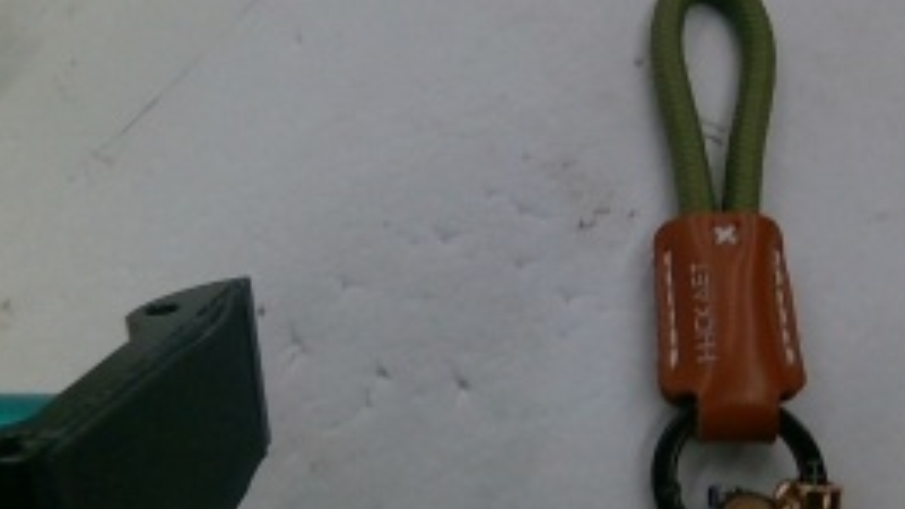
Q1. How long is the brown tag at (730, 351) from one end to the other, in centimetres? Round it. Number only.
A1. 4

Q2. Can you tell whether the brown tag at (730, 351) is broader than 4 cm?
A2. no

